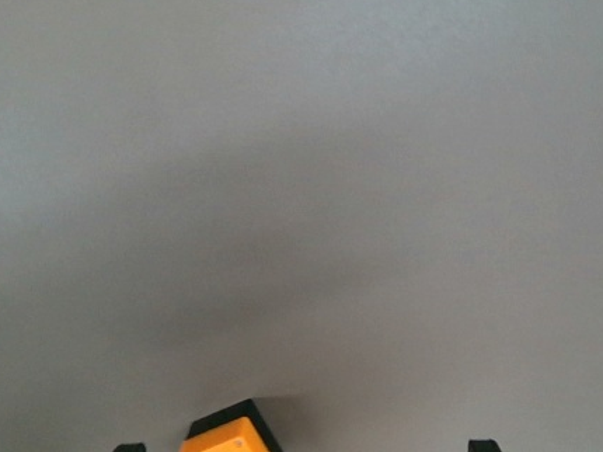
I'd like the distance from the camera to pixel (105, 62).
The camera is 47.4 centimeters from pixel (105, 62).

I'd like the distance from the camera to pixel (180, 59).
The camera is 46.9 centimeters from pixel (180, 59).

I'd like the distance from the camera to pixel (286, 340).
The camera is 52.9 centimeters from pixel (286, 340).

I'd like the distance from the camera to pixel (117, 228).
The camera is 51.1 centimeters from pixel (117, 228).

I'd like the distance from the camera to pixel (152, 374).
The camera is 54.8 centimeters from pixel (152, 374).

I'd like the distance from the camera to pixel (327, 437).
The camera is 55.4 centimeters from pixel (327, 437).

